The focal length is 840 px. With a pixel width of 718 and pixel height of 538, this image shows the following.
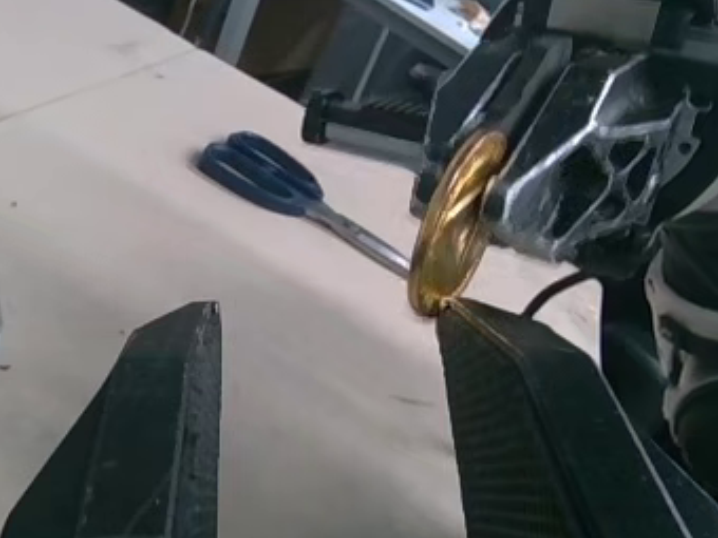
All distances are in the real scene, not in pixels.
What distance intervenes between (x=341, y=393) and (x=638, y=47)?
0.270m

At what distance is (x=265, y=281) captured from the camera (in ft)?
1.456

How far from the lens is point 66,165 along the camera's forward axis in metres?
0.442

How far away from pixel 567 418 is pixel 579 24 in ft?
0.320

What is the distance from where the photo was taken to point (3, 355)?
1.008 feet

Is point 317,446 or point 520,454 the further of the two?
point 317,446

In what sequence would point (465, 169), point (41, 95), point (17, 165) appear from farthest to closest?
point (41, 95) → point (17, 165) → point (465, 169)

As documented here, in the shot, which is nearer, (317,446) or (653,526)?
(653,526)

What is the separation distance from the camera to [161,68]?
614 mm

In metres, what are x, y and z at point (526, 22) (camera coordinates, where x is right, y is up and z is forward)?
(0.029, 0.043, 0.153)

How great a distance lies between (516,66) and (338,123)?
49mm

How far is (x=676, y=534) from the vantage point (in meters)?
0.064

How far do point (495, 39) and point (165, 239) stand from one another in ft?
0.954

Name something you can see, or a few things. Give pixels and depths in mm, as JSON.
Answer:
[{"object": "gold coin", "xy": [450, 224], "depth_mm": 113}]

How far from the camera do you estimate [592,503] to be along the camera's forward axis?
0.064 metres

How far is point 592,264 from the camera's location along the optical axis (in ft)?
0.529

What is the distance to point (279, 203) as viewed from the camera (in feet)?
1.678

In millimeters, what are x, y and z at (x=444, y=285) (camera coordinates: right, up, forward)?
(11, -2, 113)
